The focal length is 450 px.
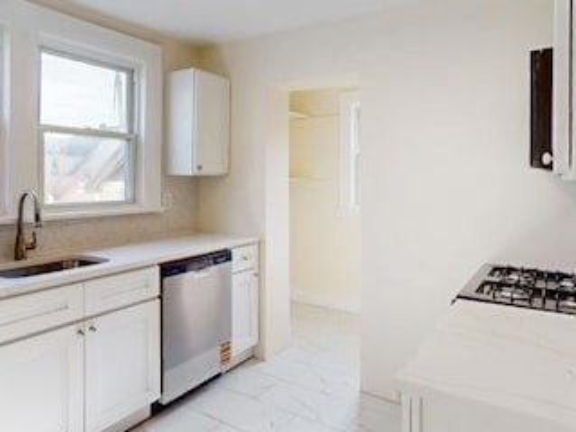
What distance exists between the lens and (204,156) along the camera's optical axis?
127 inches

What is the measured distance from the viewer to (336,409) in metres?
2.72

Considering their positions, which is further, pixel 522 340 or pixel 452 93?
pixel 452 93

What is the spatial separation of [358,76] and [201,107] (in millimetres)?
1129

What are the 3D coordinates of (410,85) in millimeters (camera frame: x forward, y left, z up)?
(2663, -729, 787)

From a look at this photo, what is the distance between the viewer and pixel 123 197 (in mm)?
3138

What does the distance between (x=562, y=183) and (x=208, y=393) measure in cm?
235

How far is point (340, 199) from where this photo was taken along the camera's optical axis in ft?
14.9

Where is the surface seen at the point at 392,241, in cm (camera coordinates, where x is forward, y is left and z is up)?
(277, -63, -14)

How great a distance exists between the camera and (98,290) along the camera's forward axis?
2.20 metres

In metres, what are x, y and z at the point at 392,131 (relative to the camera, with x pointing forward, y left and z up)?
(2.73, -0.63, 0.53)

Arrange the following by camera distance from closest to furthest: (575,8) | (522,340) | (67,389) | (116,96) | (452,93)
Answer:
(575,8)
(522,340)
(67,389)
(452,93)
(116,96)

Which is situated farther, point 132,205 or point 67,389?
point 132,205

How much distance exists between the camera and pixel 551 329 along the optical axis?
4.81ft

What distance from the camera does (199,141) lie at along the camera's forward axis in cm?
318

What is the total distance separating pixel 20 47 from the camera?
2294mm

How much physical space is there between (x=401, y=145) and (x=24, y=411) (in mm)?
2310

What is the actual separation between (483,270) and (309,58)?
174 cm

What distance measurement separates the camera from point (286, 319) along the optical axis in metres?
3.68

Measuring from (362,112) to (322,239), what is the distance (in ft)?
6.82

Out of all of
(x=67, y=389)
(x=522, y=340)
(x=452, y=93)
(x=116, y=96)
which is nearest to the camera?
(x=522, y=340)

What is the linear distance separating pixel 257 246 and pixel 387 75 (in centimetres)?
153

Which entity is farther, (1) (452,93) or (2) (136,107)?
(2) (136,107)
